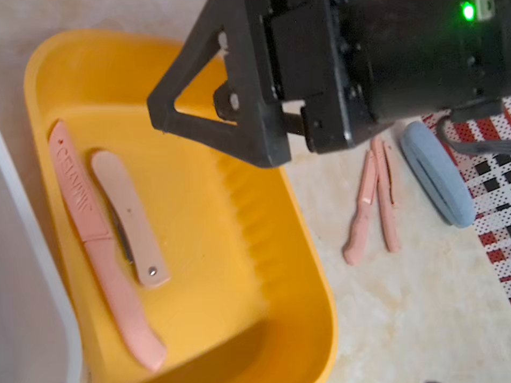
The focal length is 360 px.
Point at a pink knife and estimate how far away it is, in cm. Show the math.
Pixel: (91, 223)
Edge pixels: (51, 133), (156, 370)
Apparent size = √((156 - 51)² + (370 - 133)²) = 259 px
Real size ≈ 16.5 cm
Distance from the camera = focal length · real size / apparent size = 360 · 16.5 / 259 = 22.9 cm
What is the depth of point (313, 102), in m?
0.12
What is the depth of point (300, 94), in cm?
12.4
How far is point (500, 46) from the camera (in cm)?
11.3
